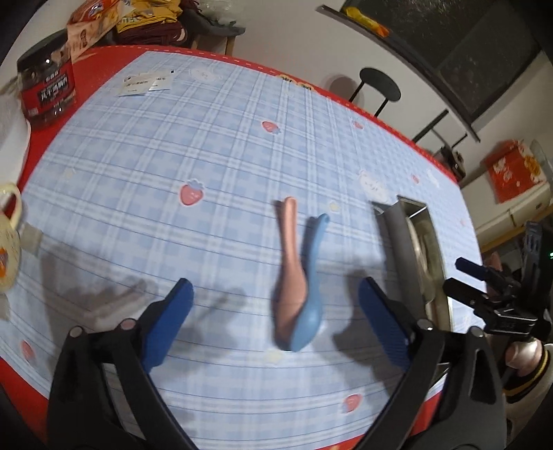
Using depth, how far is the surface at (214, 346) from the surface at (393, 239)?
[A] 273 mm [B] 483 mm
Answer: [A]
Using depth, how far is the surface at (233, 102) from the surface at (335, 283)?
[A] 293 mm [B] 162 mm
Answer: [A]
Using depth, how far is the surface at (339, 294) from the surface at (213, 172)?
[A] 276 mm [B] 193 mm
Answer: [B]
Find the depth of the surface at (393, 239).
[A] 1233 mm [B] 136 mm [C] 591 mm [D] 283 mm
Answer: [D]
If I'm looking through this camera, how far away is the surface at (335, 283)?
[A] 153 mm [B] 223 mm
Answer: [B]
How far is the surface at (213, 172) from where the picture was taken?
[A] 748 mm [B] 336 mm [C] 225 mm [D] 501 mm
Answer: [C]
What depth does the camera see the surface at (384, 63) at?
[A] 1525 mm [B] 830 mm [C] 452 mm
Answer: [B]
